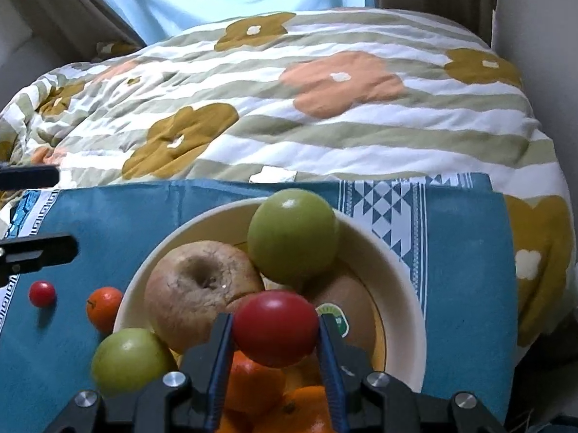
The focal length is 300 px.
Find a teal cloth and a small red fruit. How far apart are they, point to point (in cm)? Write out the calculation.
Teal cloth: at (455, 243), depth ≈ 18.7 cm
Small red fruit: at (276, 324), depth ≈ 10.3 cm
Gap across the image ≈ 13.3 cm
Depth gap = 18.7 - 10.3 = 8.4 cm
Distance = sqrt(gap across the image^2 + depth gap^2) = sqrt(13.3^2 + 8.4^2) = 15.7 cm
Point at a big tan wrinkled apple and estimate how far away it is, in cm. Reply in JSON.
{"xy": [192, 285], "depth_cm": 15.3}
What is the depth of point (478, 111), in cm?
45.6
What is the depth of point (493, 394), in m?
0.132
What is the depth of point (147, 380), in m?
0.139
